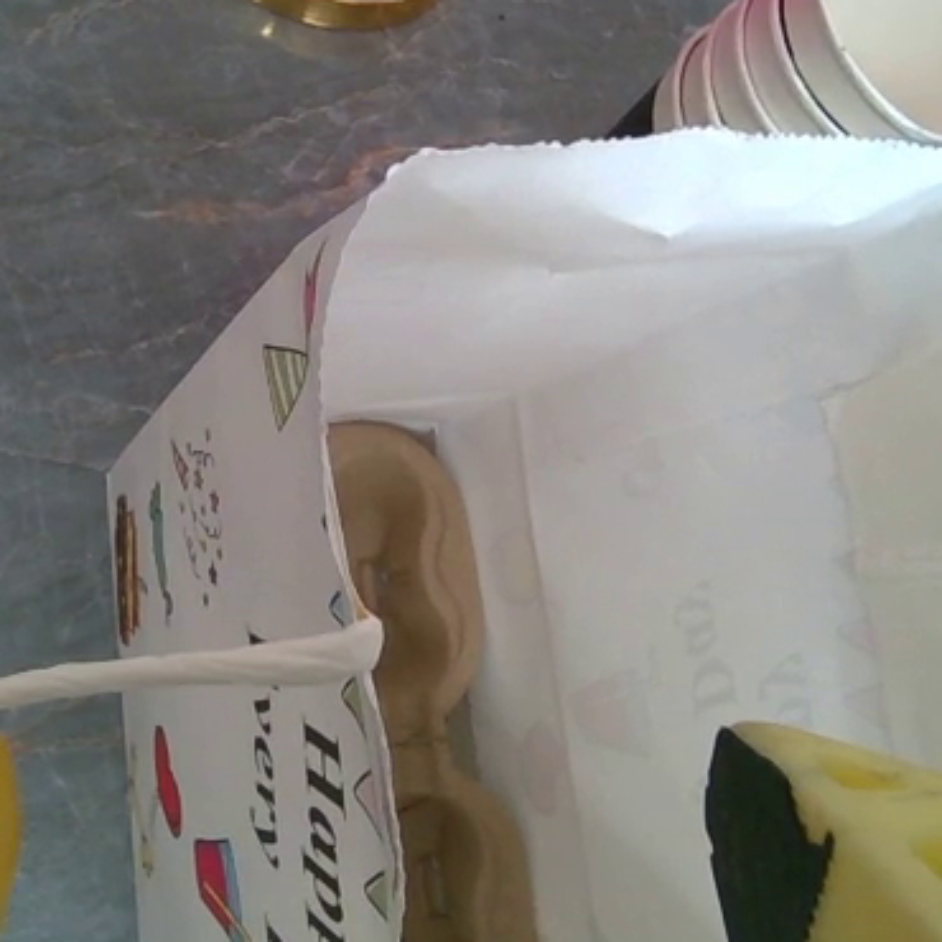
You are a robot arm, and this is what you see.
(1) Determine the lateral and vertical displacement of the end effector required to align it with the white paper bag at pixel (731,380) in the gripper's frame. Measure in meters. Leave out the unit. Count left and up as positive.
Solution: [-0.084, -0.020]
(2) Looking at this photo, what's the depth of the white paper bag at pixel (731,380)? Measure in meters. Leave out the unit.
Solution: 0.224
